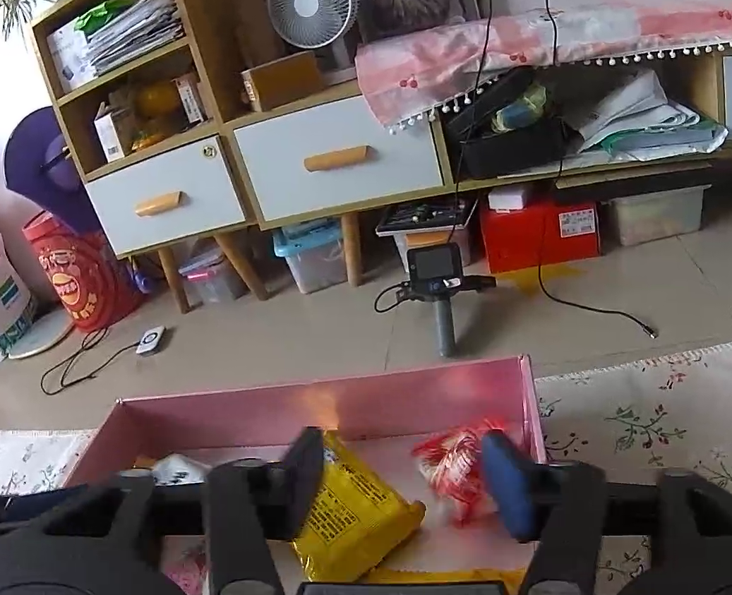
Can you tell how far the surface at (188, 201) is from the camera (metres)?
It's about 1.021 m away.
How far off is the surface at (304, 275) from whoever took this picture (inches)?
The depth is 44.5 in.
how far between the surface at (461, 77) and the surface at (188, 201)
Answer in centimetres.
Best guess: 58.3 cm.
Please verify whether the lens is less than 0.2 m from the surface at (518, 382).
no
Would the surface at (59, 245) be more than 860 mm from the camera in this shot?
yes
